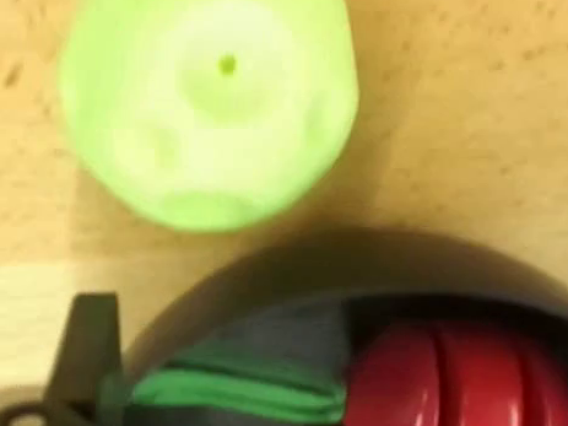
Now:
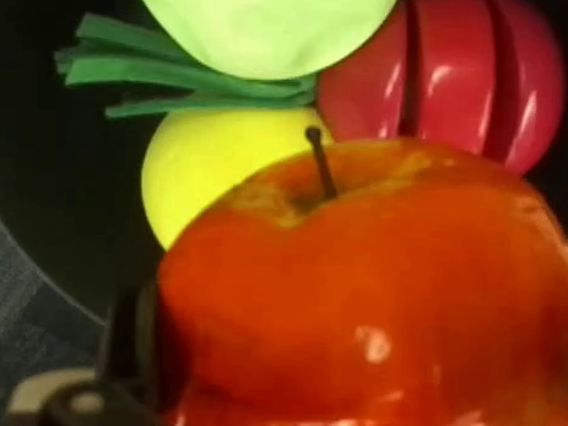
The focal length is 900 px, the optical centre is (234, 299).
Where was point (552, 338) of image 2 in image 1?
out of view
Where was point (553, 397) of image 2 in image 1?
out of view
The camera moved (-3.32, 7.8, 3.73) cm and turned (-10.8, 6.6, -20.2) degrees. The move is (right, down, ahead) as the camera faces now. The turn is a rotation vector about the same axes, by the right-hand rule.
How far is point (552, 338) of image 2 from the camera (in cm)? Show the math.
Match in image 1: out of view, so can't triangulate
Depth by eye: about 13.9 cm
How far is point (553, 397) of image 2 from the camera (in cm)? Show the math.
Match in image 1: out of view, so can't triangulate
Depth by eye: about 14.0 cm
